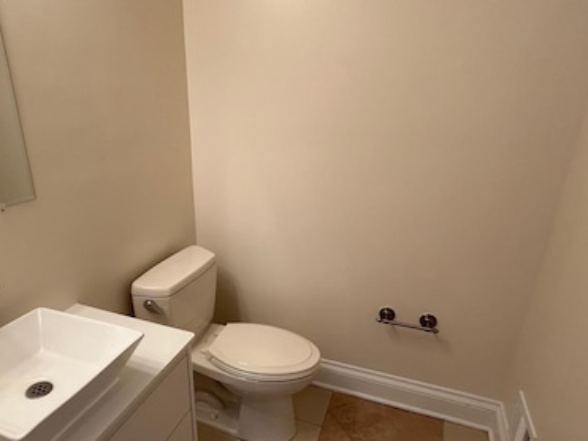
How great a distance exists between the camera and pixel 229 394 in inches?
67.5

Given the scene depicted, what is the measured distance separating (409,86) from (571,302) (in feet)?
2.80

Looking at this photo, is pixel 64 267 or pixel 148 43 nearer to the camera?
pixel 64 267

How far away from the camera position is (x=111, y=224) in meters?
1.35

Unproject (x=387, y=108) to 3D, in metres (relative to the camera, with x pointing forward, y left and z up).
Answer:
(1.57, -0.32, 0.40)

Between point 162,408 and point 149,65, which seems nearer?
point 162,408

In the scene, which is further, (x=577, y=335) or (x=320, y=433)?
(x=320, y=433)

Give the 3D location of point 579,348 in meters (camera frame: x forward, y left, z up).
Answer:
(1.13, -0.72, -0.34)

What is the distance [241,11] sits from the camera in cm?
160

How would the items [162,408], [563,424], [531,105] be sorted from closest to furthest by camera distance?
1. [162,408]
2. [563,424]
3. [531,105]

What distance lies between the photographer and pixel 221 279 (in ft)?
6.53

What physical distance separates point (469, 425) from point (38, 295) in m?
1.84

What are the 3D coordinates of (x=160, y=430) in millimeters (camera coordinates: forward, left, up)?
(958, 357, -558)

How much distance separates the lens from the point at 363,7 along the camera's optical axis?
4.90 ft

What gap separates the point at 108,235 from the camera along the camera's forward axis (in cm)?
134

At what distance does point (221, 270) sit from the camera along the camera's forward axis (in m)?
1.98

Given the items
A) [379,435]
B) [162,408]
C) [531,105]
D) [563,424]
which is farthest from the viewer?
[379,435]

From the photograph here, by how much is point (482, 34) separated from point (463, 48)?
0.06m

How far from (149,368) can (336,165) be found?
1083mm

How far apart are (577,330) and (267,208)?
1146mm

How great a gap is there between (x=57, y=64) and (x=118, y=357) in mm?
874

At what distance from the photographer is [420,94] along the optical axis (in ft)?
5.01

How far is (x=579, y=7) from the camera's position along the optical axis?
136cm
